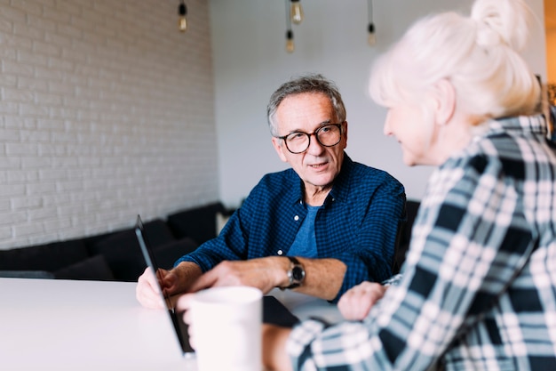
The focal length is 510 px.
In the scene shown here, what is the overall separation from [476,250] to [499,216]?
50 mm

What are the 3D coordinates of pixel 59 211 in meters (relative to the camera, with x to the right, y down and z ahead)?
(-1.24, 0.15, 2.92)

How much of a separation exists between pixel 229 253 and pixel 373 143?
113 inches

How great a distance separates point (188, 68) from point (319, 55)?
3.68ft

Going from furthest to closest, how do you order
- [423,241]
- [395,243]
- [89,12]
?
1. [89,12]
2. [395,243]
3. [423,241]

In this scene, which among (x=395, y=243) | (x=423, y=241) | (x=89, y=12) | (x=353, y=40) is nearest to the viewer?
(x=423, y=241)

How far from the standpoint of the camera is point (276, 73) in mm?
4582

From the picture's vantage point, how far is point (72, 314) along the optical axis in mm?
1091

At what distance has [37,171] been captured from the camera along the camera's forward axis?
2.76 meters

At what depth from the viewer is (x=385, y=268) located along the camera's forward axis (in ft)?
3.91

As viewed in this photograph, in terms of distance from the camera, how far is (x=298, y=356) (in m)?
0.68

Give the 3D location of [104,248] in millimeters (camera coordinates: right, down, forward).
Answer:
(-1018, 370, 3020)

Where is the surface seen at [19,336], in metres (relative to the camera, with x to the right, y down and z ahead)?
(-0.48, 0.28, 0.96)

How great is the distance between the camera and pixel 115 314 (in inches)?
42.6

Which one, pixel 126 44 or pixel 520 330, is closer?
pixel 520 330

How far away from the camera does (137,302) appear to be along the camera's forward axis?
1168 millimetres

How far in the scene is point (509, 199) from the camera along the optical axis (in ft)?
2.02

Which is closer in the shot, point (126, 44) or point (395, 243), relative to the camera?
point (395, 243)

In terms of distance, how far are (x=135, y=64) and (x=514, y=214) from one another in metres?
3.42

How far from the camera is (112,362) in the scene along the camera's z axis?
81 centimetres

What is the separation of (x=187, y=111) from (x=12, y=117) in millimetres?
1874

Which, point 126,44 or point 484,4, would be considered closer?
point 484,4

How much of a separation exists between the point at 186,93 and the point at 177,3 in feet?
2.43
